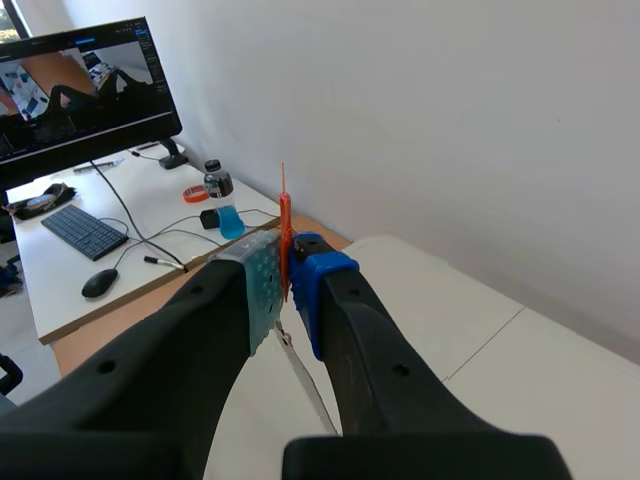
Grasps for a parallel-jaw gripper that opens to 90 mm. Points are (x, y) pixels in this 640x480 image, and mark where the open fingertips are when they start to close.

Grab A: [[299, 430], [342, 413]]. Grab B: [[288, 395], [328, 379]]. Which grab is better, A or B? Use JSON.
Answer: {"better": "B", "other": "off_balance"}

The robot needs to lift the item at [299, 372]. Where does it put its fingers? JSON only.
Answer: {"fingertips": [[295, 395], [322, 380]]}

